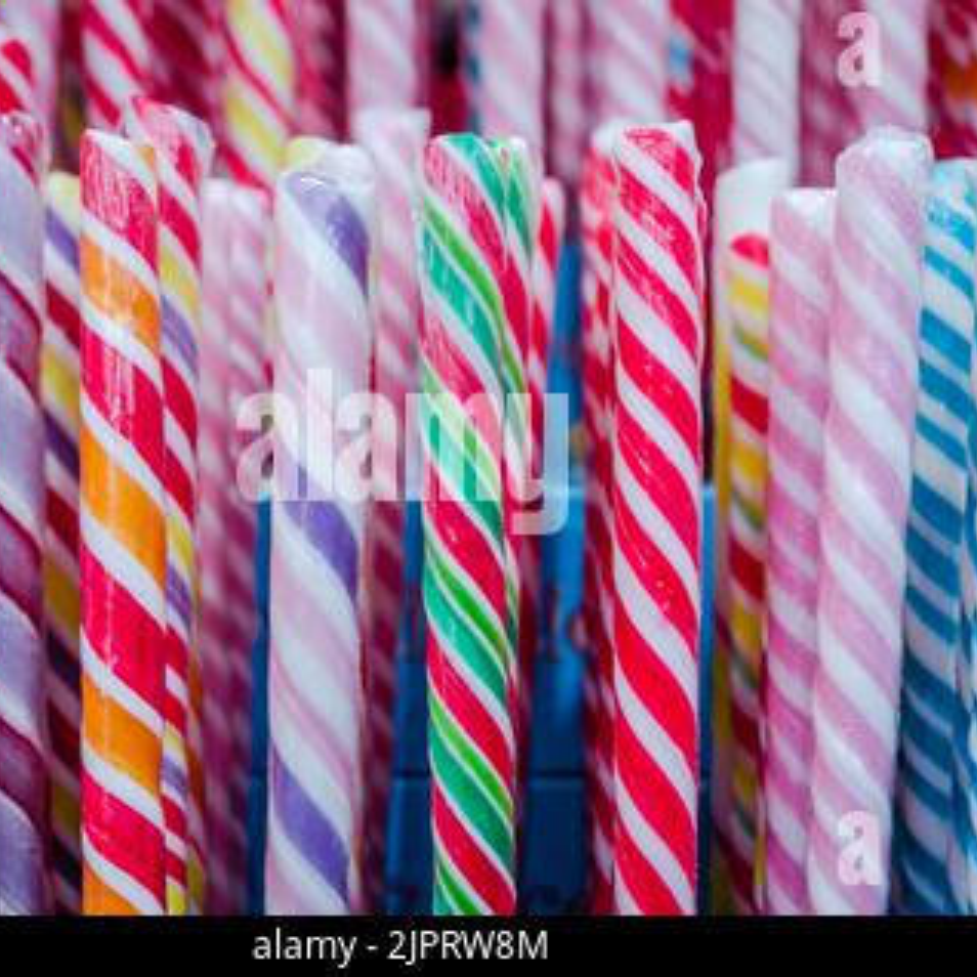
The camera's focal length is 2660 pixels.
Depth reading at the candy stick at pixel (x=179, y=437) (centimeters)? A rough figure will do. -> about 49 centimetres
